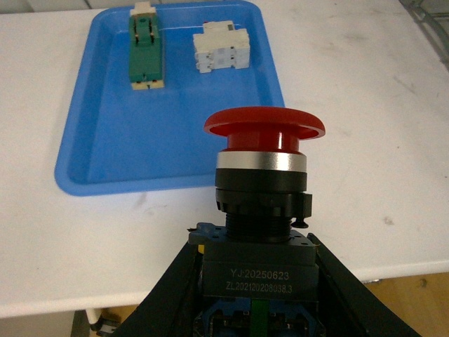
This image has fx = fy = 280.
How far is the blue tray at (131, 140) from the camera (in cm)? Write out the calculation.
Physical size: about 26.0 cm
Edges: (71, 104), (279, 87)
Apparent size = sqrt((279 - 71)^2 + (104 - 87)^2) = 209 px
Depth = focal length * physical size / apparent size = 280 * 26.0 / 209 = 34.8 cm
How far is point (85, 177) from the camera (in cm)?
32.4
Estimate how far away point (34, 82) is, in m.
0.406
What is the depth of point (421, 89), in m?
0.392
